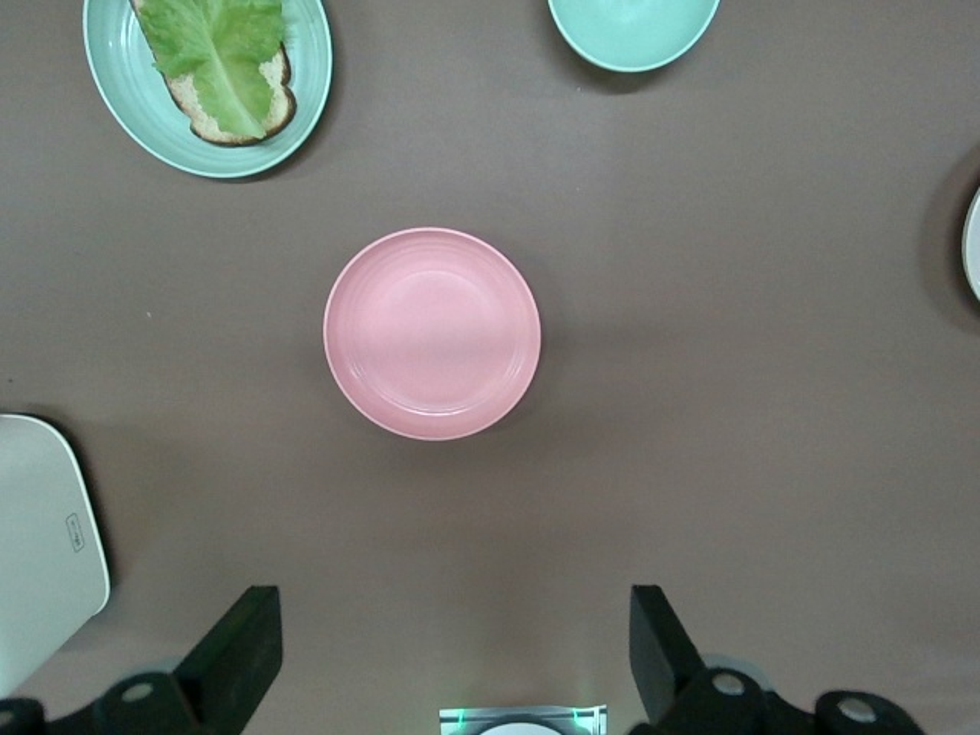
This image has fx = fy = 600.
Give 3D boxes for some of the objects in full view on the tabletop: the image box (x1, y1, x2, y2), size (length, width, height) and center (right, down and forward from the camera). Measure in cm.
1. pink plate: [323, 228, 541, 439], [19.2, 19.1, 1.9], [-5.3, -2.8, 55.5] cm

